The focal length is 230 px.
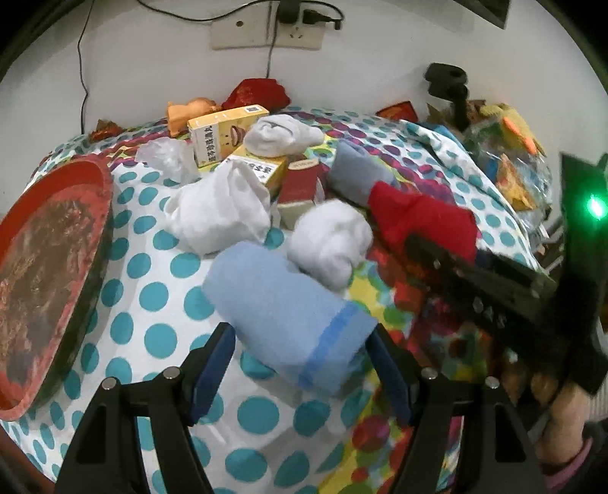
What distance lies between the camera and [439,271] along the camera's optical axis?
0.140 meters

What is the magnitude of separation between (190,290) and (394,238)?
164 mm

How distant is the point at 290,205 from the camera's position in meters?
0.171

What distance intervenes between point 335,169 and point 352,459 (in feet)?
0.743

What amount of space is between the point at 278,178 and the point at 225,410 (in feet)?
0.600

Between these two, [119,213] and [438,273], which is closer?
[438,273]

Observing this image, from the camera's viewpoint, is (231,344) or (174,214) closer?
(231,344)

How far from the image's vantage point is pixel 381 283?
0.169m

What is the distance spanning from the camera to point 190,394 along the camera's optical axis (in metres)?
0.064

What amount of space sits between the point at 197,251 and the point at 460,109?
474mm

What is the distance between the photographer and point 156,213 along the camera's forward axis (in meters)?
0.183

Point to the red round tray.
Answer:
(49, 266)

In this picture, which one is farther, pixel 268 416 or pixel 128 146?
pixel 128 146

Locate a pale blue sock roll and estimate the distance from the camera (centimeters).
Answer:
(281,312), 11.0 centimeters

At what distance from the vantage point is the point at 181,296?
146 mm

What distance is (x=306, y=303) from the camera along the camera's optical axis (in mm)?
112

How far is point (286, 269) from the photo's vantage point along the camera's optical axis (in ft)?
0.414

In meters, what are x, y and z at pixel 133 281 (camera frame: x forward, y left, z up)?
(0.146, 0.128, -0.014)

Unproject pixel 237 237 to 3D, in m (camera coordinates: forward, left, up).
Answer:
(0.149, 0.041, 0.017)
